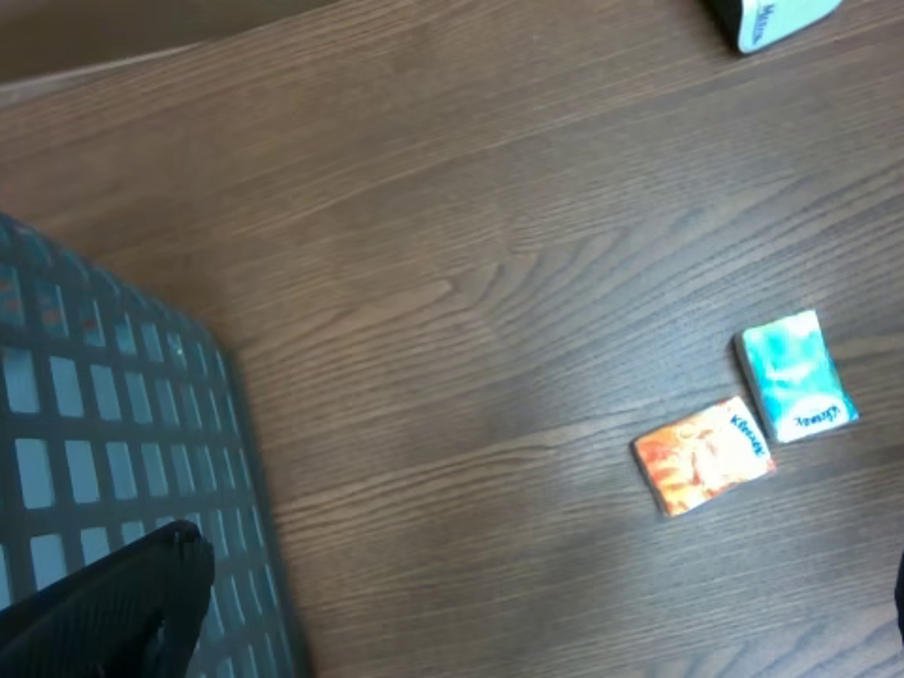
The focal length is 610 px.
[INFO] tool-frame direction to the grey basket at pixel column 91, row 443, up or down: down
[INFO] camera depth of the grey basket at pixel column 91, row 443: 253 millimetres
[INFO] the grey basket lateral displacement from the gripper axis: left: 185 millimetres
